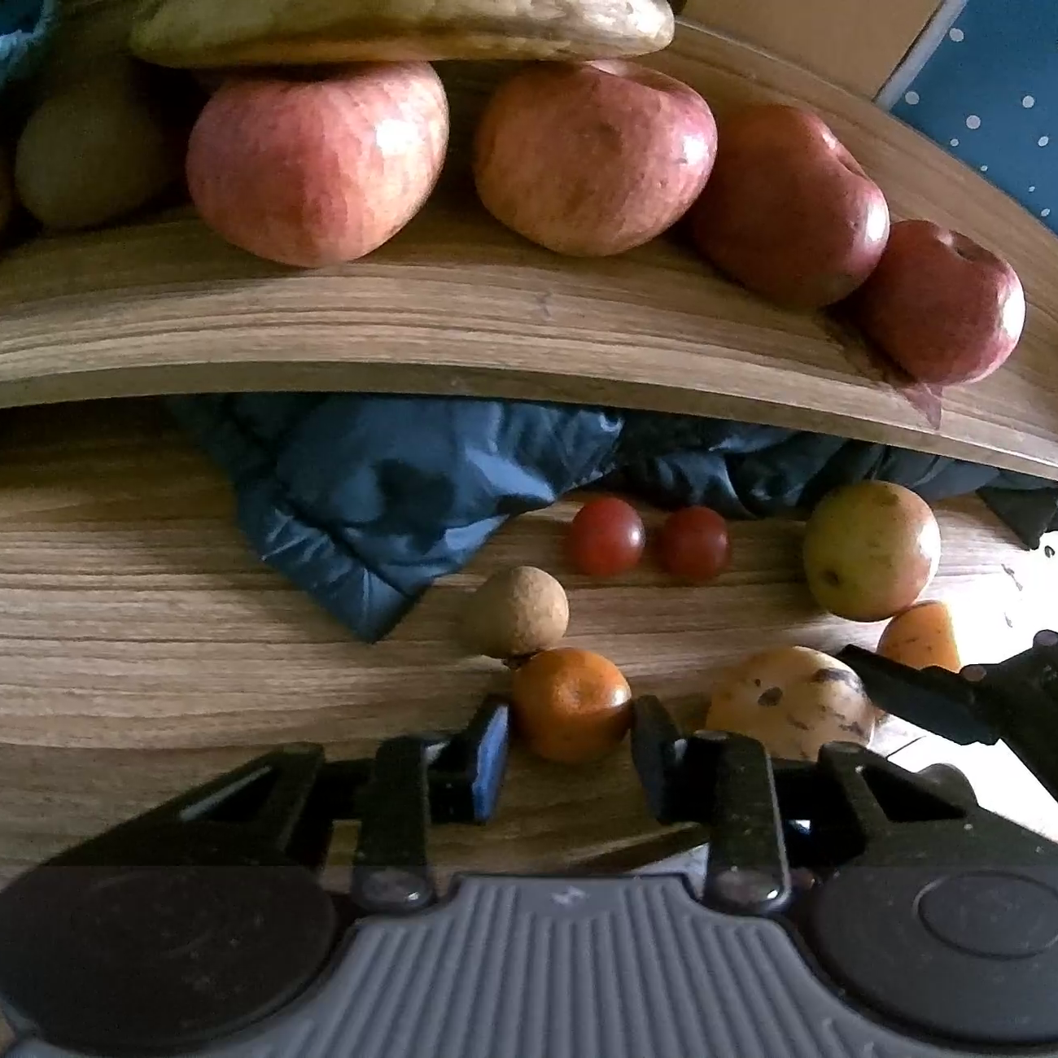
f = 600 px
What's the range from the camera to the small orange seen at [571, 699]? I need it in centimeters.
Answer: 15.2 centimeters or so.
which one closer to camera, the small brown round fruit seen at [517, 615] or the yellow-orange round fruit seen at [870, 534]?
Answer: The small brown round fruit, I think.
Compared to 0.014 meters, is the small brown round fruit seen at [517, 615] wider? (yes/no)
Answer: Yes
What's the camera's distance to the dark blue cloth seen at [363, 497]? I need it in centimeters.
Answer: About 15.2 centimeters from the camera.
